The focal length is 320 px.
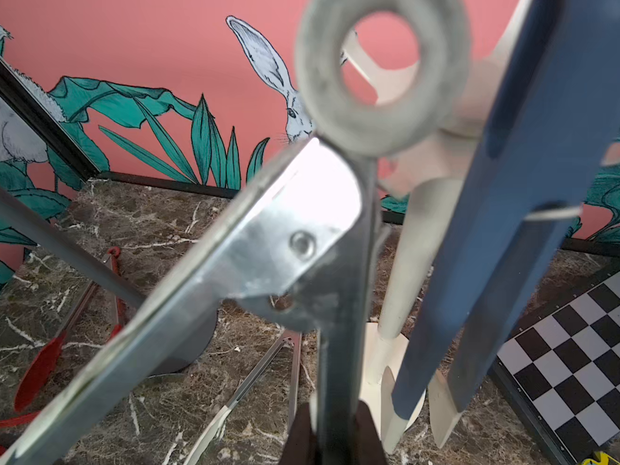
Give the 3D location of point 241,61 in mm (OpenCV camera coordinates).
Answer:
(-93, -222, 448)

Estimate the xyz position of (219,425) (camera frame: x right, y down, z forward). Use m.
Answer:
(-0.117, 0.237, 0.418)

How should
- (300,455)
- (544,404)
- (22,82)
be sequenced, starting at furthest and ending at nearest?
(22,82), (544,404), (300,455)

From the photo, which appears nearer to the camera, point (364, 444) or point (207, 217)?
point (364, 444)

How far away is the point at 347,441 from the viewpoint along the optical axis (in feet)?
0.246

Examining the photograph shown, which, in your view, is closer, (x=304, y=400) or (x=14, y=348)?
(x=304, y=400)

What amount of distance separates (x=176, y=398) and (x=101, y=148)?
0.514m

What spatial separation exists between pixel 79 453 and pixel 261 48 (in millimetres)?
554

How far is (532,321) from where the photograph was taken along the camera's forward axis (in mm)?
409

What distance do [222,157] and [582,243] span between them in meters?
0.646

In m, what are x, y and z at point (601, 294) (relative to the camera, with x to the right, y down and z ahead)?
(0.405, 0.080, 0.413)

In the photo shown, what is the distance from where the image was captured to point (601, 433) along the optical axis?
333mm

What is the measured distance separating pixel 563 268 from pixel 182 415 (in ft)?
1.958

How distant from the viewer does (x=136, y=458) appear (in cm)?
41.5

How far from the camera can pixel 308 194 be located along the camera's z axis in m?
0.052

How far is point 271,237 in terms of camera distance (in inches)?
2.14

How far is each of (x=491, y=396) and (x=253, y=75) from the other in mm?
521

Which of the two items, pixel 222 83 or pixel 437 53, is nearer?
pixel 437 53

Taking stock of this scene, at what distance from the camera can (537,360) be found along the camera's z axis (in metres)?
0.382

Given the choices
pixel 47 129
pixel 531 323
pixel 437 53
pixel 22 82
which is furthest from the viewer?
pixel 47 129

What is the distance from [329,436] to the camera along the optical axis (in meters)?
0.074

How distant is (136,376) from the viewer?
70 mm

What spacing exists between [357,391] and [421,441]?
15.41 inches
